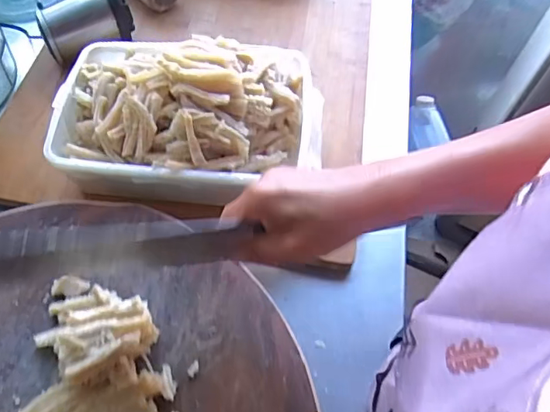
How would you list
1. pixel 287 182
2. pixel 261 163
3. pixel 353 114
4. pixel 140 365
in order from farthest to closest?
pixel 353 114 > pixel 261 163 > pixel 140 365 > pixel 287 182

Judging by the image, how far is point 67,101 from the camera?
0.558 m

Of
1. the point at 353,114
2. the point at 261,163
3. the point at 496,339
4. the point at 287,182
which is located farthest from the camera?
the point at 353,114

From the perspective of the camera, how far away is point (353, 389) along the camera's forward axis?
0.541m

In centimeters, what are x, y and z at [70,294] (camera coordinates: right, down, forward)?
(-19.9, 8.6, 46.5)

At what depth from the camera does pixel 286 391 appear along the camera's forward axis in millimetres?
454

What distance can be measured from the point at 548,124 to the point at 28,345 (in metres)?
0.458

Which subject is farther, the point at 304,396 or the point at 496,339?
the point at 304,396

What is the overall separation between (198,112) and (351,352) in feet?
0.977

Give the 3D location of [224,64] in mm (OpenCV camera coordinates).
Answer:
(-60, -162, 554)

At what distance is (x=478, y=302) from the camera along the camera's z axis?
267 millimetres

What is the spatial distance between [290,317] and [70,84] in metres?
0.379

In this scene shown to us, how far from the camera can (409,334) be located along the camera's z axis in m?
0.298

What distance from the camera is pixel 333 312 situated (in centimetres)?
56.7

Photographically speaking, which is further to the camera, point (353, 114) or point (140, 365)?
point (353, 114)

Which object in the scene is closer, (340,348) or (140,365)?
(140,365)

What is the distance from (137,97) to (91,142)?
0.085m

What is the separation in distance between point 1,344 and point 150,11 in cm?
55.0

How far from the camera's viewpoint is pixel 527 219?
10.62 inches

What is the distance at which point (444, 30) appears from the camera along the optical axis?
1.468 metres

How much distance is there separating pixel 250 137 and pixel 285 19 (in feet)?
1.103

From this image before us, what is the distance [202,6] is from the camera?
79.4cm

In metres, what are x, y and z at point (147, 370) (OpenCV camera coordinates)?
(-0.115, 0.144, 0.438)
